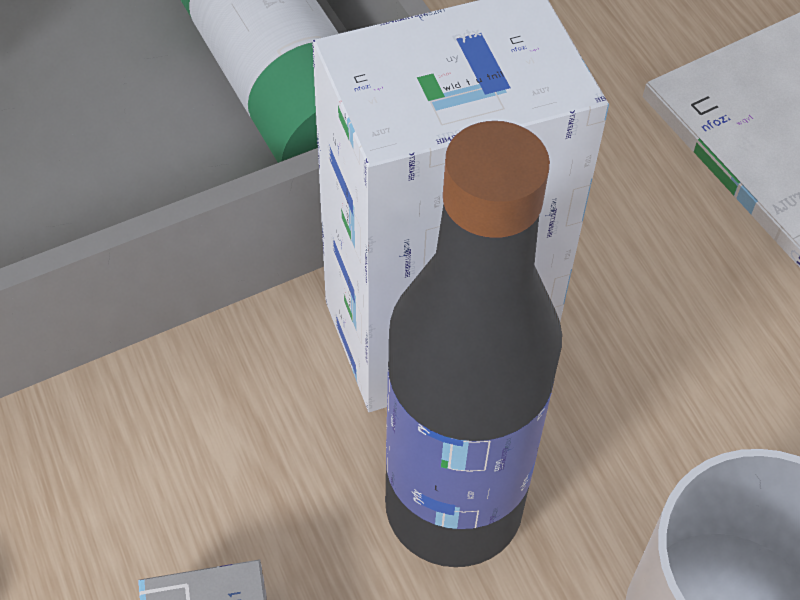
If you measured from the camera, would the bottle at x=472, y=356 or pixel x=348, y=25 be closer? the bottle at x=472, y=356
Distance of pixel x=558, y=10 from the lens (centimeters)? approx. 73.4cm
What depth would a depth sensor at the camera report for the box at x=406, y=133 (centimeters)? approx. 45.2cm
Which one's further back, pixel x=336, y=7 or pixel x=351, y=267? pixel x=336, y=7
